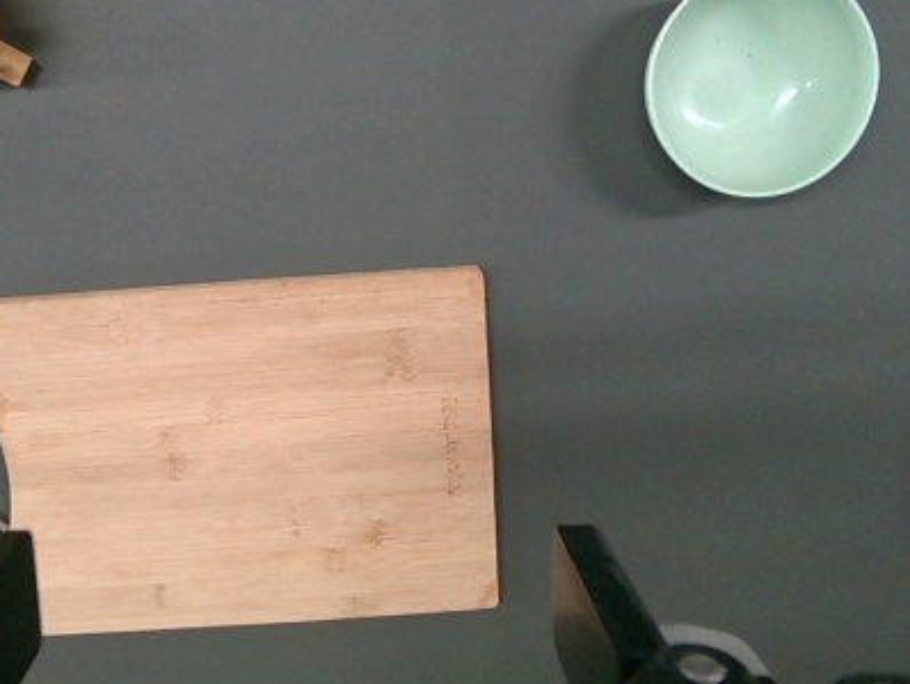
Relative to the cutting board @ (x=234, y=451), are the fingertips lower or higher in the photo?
lower
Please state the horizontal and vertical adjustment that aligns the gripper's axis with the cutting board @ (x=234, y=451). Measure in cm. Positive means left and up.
[+7.1, -11.1]
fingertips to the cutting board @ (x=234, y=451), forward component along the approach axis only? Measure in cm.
42.4
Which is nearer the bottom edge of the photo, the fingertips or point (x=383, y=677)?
point (x=383, y=677)
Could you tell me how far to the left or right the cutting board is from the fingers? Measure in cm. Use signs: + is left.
+7.1
